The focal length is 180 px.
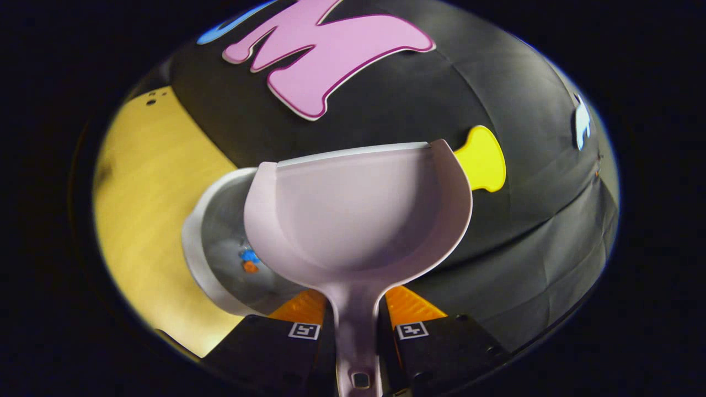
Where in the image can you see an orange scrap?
[250, 267]

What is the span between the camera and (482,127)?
232mm

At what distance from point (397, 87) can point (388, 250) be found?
0.281 m

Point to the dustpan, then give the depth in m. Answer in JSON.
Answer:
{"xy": [358, 215], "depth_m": 0.161}

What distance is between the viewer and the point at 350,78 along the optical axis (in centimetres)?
23.1

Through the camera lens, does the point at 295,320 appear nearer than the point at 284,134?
Yes

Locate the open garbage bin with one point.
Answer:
[215,248]

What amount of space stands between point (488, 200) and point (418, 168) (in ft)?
1.012

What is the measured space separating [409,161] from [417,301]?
0.140 m

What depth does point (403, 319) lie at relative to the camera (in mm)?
70

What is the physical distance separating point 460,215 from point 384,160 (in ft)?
0.305

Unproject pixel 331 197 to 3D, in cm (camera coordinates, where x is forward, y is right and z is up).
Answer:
(16.8, -2.1, 0.6)

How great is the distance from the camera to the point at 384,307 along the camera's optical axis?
0.085 metres

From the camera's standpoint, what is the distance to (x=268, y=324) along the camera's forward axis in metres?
0.056

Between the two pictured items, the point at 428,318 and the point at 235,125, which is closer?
the point at 428,318

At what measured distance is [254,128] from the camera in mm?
329

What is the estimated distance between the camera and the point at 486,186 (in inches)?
12.05

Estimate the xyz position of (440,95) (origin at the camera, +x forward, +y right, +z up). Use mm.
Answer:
(220, 148, 207)

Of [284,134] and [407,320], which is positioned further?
[284,134]

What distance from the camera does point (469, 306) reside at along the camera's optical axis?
1.250 feet
